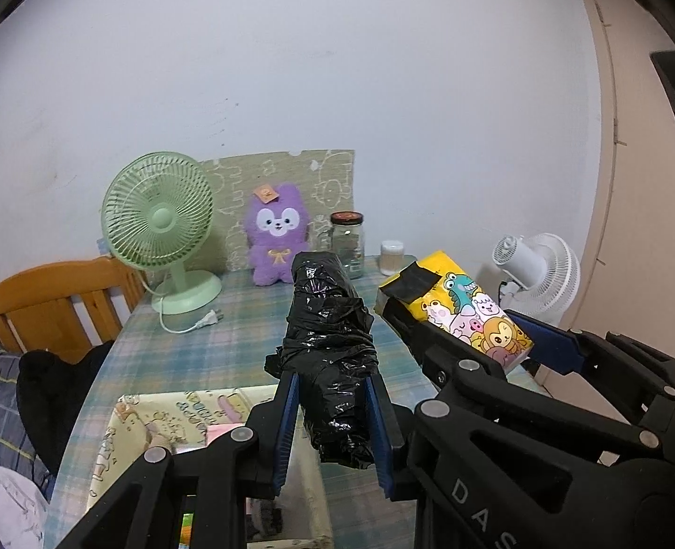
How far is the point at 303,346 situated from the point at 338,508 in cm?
21.8

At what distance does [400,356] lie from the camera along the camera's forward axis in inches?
16.79

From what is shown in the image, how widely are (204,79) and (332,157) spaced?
36.2 centimetres

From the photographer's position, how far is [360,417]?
0.10 m

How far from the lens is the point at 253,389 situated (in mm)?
243

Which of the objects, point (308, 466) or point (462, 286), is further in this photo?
point (308, 466)

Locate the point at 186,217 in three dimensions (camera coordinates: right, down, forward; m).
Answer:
(-0.262, -0.105, 0.451)

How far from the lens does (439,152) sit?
2.280 ft

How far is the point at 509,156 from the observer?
73.6 centimetres

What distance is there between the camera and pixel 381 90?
59.7 cm

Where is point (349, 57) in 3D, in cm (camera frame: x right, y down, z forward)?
(3.2, -51.8, 54.5)

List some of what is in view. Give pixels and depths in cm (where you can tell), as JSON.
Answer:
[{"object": "wooden bed headboard", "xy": [48, 305]}, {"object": "green fan", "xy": [161, 225], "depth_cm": 41.6}, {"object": "glass jar", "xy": [347, 241]}, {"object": "purple plush toy", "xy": [276, 232], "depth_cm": 60.1}, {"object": "black plastic-wrapped roll", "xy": [325, 333], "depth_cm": 12.5}, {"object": "small white container", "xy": [391, 256], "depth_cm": 65.4}]

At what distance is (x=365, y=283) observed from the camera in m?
0.64

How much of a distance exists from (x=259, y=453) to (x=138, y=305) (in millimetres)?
663

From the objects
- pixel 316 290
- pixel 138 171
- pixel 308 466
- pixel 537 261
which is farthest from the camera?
pixel 537 261

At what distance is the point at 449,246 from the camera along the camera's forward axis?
32.46 inches

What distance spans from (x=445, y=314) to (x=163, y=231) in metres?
0.46

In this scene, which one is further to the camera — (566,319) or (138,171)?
(566,319)
